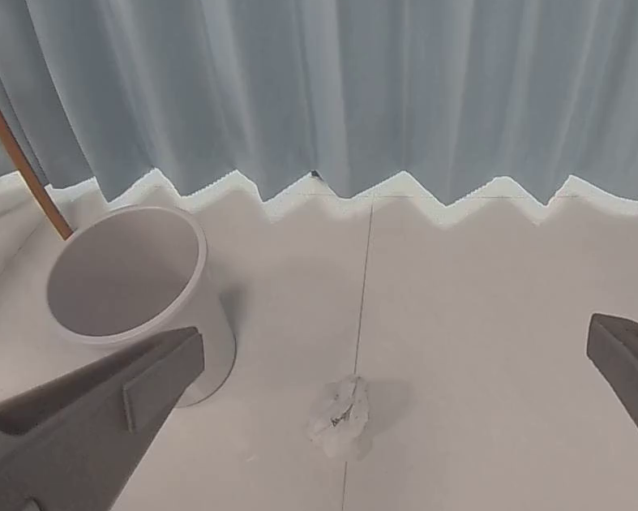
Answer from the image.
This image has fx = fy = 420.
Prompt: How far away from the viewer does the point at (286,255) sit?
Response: 81.3 cm

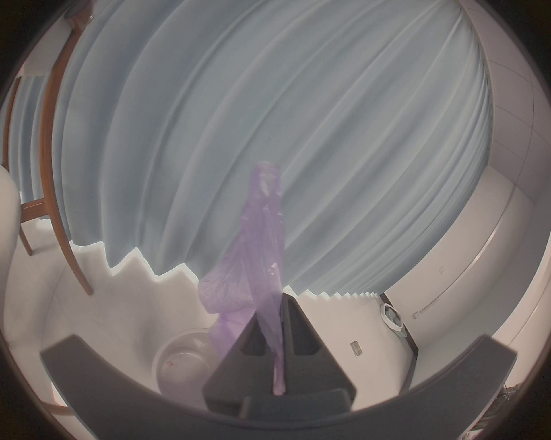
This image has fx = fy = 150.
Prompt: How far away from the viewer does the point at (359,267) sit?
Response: 89.0 cm

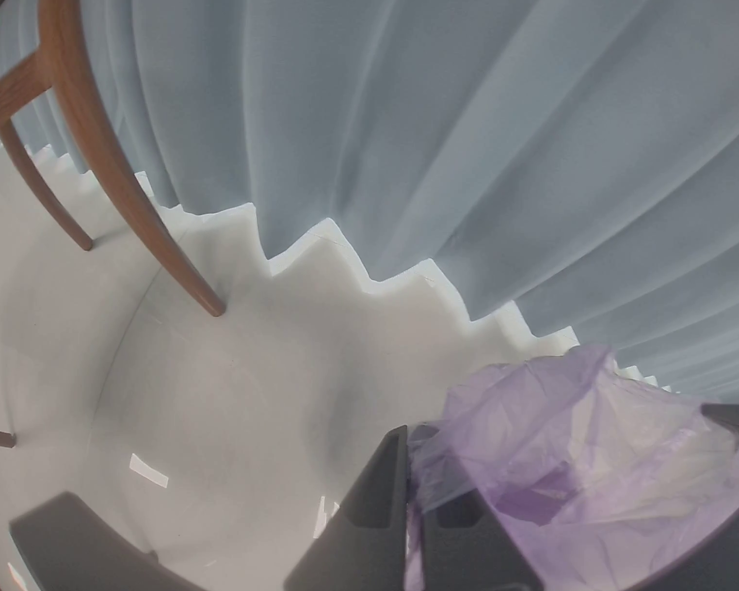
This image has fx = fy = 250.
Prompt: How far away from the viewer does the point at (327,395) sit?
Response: 36.8 cm

